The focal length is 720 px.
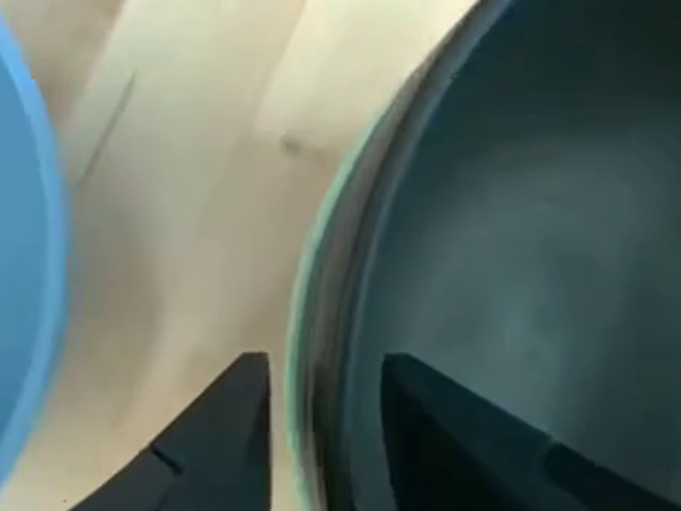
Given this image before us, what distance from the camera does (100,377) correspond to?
0.185m

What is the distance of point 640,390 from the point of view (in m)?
0.165

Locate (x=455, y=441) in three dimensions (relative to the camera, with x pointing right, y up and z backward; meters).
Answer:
(0.012, -0.020, -0.080)

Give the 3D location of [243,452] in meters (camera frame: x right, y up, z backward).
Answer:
(-0.010, -0.020, -0.071)

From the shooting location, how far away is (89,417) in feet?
0.603

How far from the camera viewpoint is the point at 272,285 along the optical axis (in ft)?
0.632

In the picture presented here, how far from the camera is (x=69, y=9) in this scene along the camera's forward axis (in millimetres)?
192

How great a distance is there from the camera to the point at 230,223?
193 mm

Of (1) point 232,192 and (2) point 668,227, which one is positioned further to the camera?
(1) point 232,192

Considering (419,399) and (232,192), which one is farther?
(232,192)

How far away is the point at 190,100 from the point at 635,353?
12.8cm

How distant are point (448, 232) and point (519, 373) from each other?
35 millimetres

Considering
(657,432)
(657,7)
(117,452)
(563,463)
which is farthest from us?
(117,452)

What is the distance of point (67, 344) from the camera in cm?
18.5

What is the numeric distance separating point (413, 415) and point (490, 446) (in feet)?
0.052

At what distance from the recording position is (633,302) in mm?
166

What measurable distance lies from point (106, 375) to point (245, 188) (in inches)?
2.45

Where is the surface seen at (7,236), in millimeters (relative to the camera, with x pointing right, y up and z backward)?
(-82, 5, -171)

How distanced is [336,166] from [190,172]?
0.130 ft

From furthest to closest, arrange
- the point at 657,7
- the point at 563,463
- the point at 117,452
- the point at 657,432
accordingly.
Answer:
1. the point at 117,452
2. the point at 657,432
3. the point at 657,7
4. the point at 563,463

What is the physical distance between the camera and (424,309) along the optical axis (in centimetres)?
15.4

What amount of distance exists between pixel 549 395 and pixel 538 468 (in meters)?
0.093
